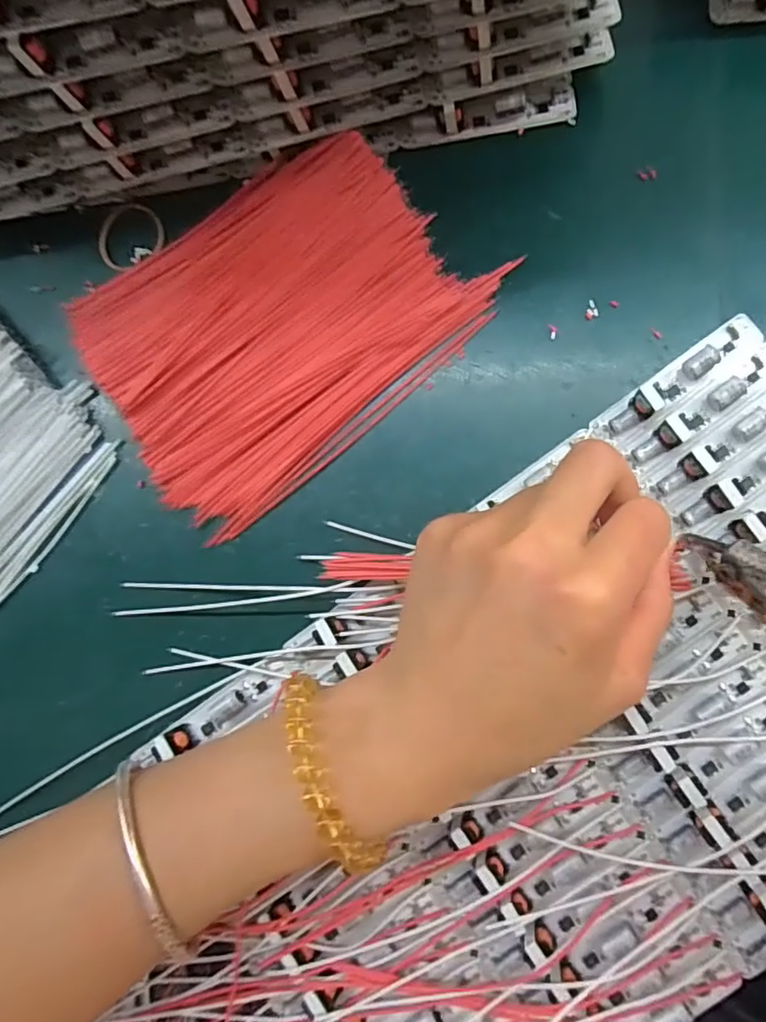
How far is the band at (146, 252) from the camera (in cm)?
25.3
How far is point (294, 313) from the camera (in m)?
0.229
